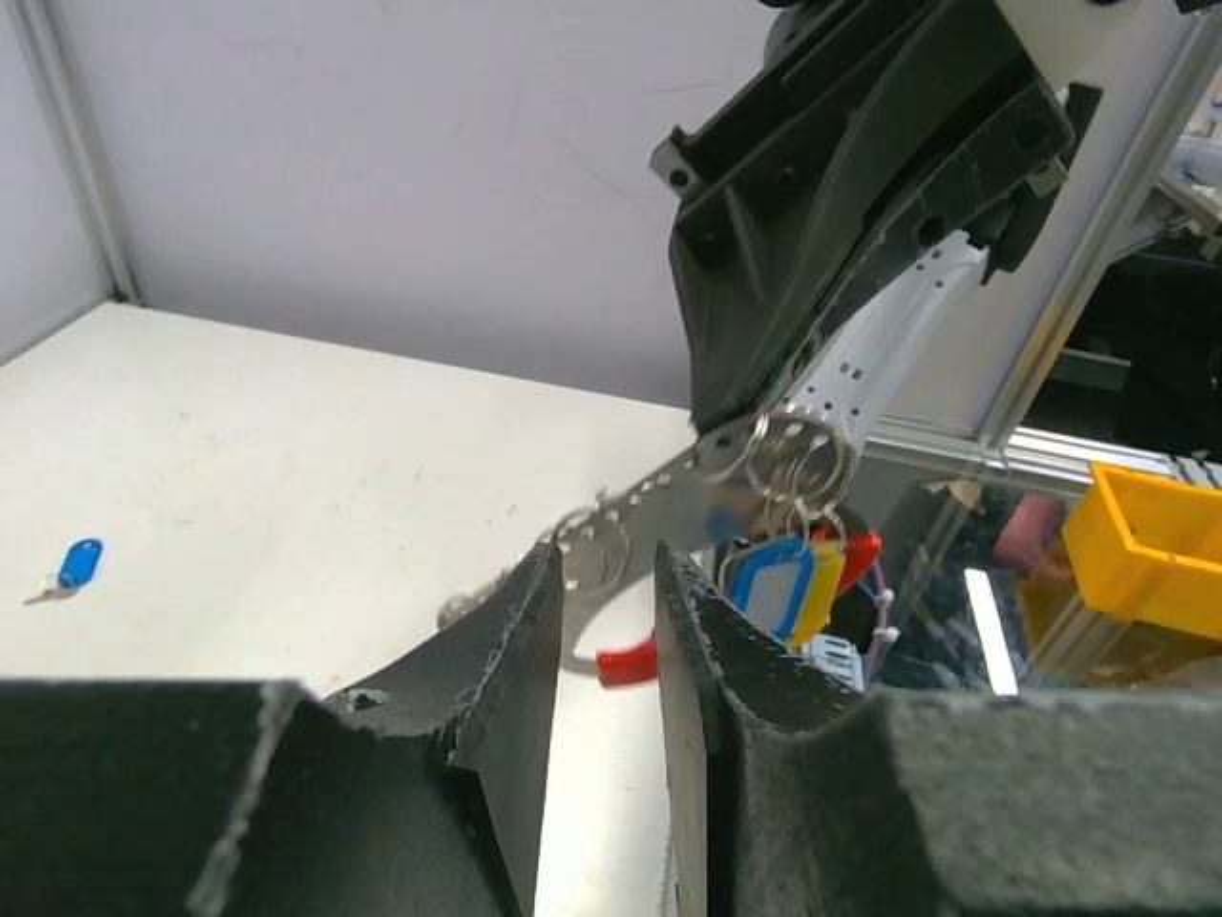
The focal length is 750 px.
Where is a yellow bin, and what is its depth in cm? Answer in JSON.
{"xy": [1165, 583], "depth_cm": 58.9}
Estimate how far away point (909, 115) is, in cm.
18.4
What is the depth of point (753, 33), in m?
0.613
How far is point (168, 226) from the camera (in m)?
0.838
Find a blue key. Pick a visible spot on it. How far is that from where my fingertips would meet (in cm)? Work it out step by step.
Where the fingertips would meet: at (612, 556), depth ≈ 14.9 cm
Blue key: at (83, 558), depth ≈ 54.9 cm
Forward = object depth - fingertip depth = 54.9 - 14.9 = 40.0 cm
Right of the fingertips ≈ -39.2 cm
Down from the fingertips ≈ 5.1 cm
Total distance = sqrt(forward^2 + right^2 + down^2) = sqrt(40.0^2 + (-39.2)^2 + 5.1^2) = 56.2 cm
